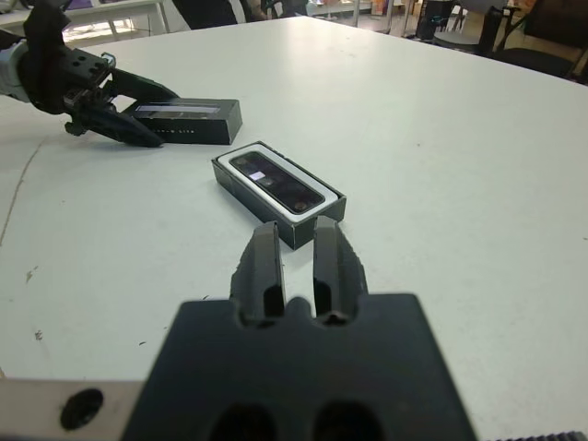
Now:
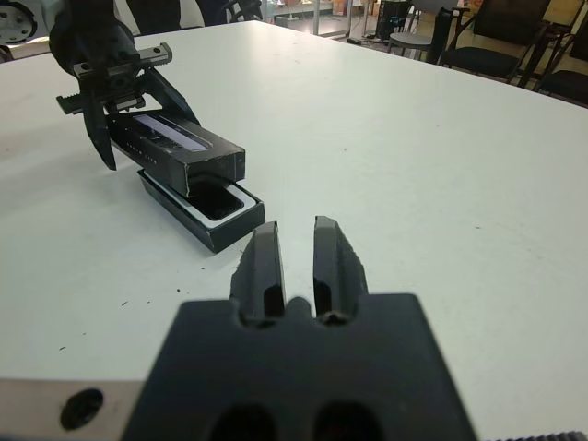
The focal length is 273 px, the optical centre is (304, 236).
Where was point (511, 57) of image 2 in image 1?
[565, 60]
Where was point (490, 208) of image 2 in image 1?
out of view
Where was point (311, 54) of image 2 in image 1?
[362, 49]
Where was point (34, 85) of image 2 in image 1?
hidden
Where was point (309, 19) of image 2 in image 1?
[347, 19]
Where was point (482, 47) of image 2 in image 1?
[533, 48]
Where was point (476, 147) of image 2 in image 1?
[563, 150]
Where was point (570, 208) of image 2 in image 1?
out of view
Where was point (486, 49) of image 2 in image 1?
[537, 50]
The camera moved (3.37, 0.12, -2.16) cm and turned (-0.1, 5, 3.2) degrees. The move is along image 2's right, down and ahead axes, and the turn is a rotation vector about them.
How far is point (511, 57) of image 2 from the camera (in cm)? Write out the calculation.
In image 1: (565, 60)
Lens distortion: too large to triangulate
Depth by eye ≈ 184.5 cm
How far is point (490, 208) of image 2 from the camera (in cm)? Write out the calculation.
In image 1: out of view, so can't triangulate
Depth by eye ≈ 24.0 cm
